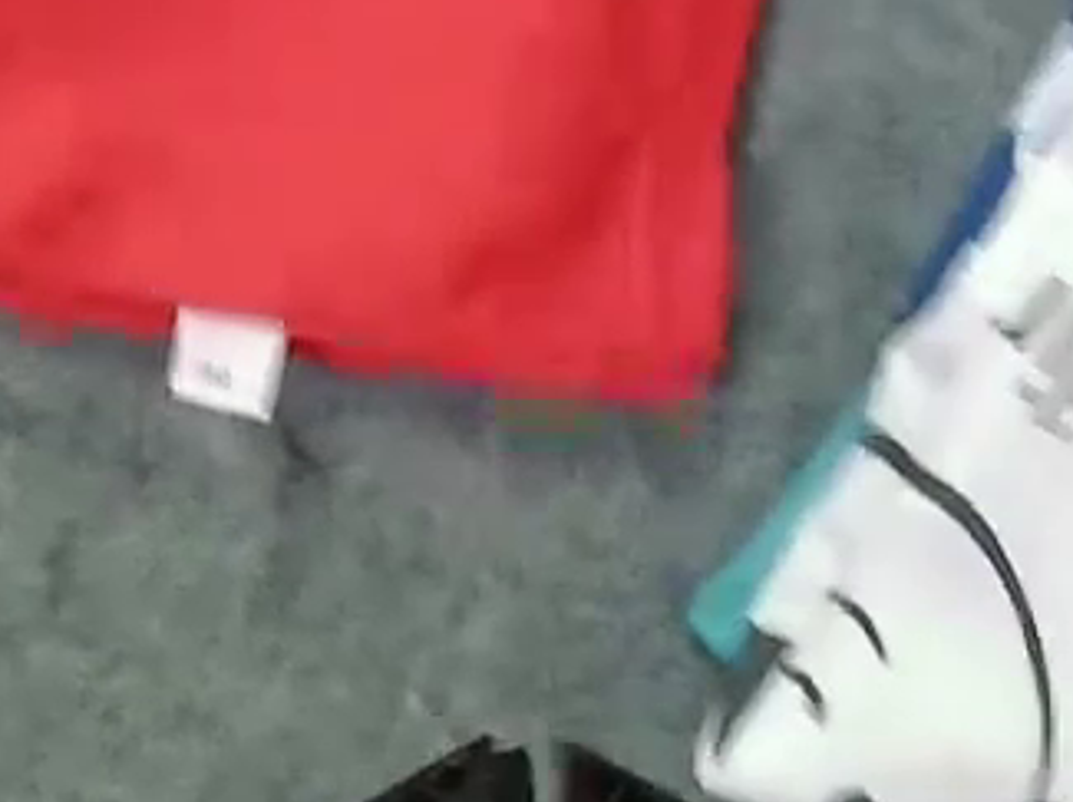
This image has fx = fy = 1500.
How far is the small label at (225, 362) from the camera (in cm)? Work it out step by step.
Actual span ≈ 1.7 cm
Edge pixels: (173, 352), (283, 374)
Apparent span = √((283 - 173)² + (374 - 352)²) = 112 px
Depth = focal length · actual span / apparent span = 1500 · 1.7 / 112 = 22.8 cm
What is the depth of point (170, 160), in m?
0.22
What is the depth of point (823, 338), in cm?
27.1
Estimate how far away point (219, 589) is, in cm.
25.1
